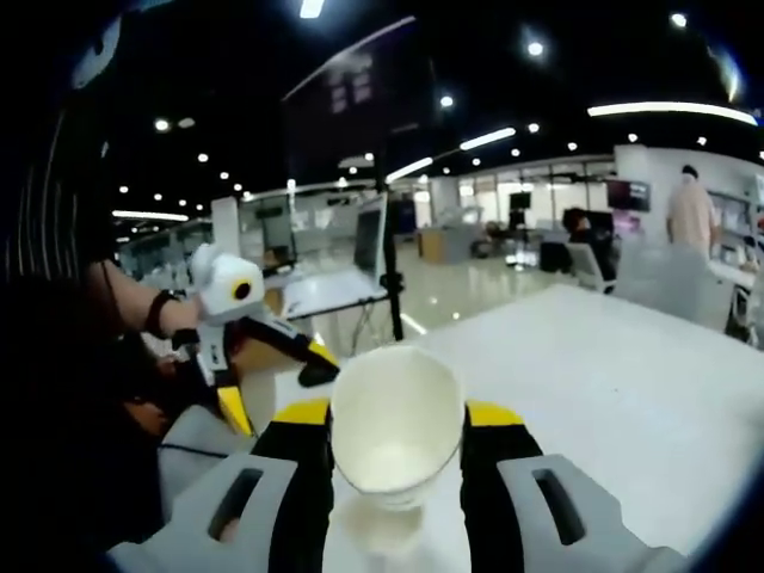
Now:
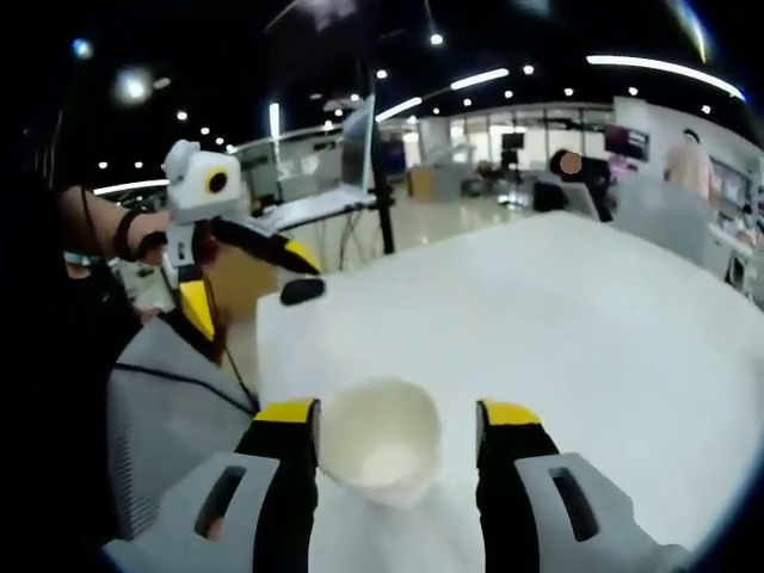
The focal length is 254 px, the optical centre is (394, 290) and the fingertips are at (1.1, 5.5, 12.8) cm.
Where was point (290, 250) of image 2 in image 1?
[313, 350]
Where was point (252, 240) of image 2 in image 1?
[278, 338]
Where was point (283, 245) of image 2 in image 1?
[307, 346]
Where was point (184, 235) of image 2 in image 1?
[215, 337]
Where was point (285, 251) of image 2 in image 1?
[309, 351]
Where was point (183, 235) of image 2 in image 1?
[214, 337]
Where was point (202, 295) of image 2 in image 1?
[238, 401]
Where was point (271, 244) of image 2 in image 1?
[296, 344]
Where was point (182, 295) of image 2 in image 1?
[219, 398]
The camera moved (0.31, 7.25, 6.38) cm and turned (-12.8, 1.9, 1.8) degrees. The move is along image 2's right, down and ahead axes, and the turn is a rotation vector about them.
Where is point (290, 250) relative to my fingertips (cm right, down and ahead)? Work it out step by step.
Same point in image 1: (313, 350)
Lens distortion: too large to triangulate
Depth by eye ≈ 24.8 cm
Right of the camera ≈ -10.8 cm
Down from the camera ≈ -4.2 cm
From the fingertips = (right, down, depth) - fingertips = (-10.8, -4.2, 24.8) - (1.1, 5.5, 12.8) = (-11.9, -9.7, 12.0) cm
If I closed now, would that point be between the fingertips? no
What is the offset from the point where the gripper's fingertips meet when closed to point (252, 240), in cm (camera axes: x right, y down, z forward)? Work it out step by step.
Same point in image 1: (278, 338)
Lens distortion: too large to triangulate
Depth by eye ≈ 23.7 cm
Right of the camera ≈ -15.1 cm
Down from the camera ≈ -5.3 cm
From the fingertips = (right, down, depth) - fingertips = (-15.1, -5.3, 23.7) - (1.1, 5.5, 12.8) = (-16.2, -10.8, 10.9) cm
If I closed now, would that point be between the fingertips? no
